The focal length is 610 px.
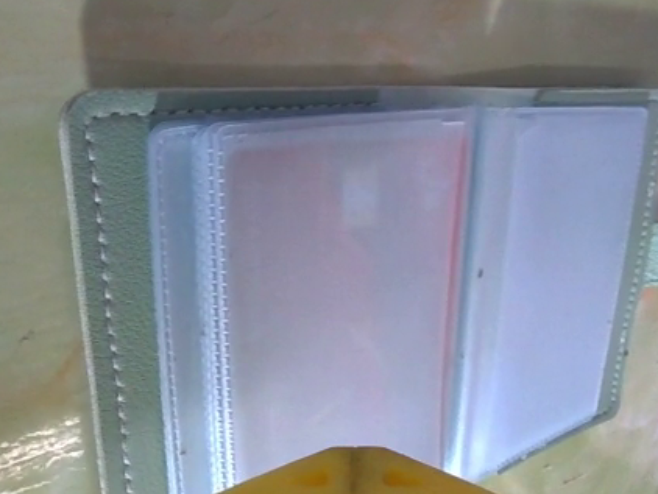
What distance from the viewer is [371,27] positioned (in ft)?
0.38

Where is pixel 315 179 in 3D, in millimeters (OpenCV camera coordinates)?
(-2, -11, 103)

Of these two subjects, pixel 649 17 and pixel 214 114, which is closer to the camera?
pixel 214 114

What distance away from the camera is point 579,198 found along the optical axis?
15.2cm

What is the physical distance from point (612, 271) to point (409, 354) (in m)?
0.08

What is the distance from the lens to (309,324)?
110 mm

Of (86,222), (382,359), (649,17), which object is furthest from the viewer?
(649,17)

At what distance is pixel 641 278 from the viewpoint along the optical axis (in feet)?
0.60

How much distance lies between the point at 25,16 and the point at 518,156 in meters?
0.10

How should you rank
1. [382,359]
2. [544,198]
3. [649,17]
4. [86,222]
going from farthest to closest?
[649,17] > [544,198] > [382,359] > [86,222]

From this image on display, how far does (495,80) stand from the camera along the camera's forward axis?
137mm

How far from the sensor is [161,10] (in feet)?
0.31

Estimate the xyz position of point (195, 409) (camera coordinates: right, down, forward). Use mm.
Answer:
(-23, 28, 106)

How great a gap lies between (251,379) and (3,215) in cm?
4.7

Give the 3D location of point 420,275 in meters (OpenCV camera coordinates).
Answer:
(0.018, 0.006, 0.123)

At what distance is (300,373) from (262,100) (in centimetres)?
4.9

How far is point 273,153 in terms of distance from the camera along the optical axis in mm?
98

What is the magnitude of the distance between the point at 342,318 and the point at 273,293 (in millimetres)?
16

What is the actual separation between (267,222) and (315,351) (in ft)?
0.09

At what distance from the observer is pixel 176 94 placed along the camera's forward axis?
9.7cm

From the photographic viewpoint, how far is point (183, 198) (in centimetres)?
9.5

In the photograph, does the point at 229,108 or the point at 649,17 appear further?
the point at 649,17

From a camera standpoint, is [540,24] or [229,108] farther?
[540,24]
